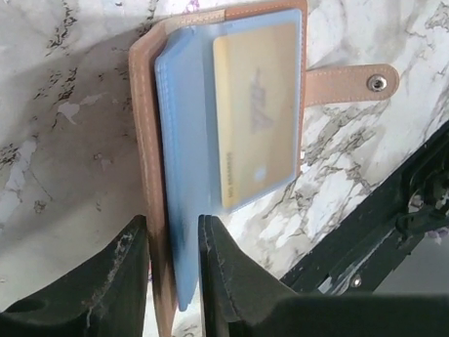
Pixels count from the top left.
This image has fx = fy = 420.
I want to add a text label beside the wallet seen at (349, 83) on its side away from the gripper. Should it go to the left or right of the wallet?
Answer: right
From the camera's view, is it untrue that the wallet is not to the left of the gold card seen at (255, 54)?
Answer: no
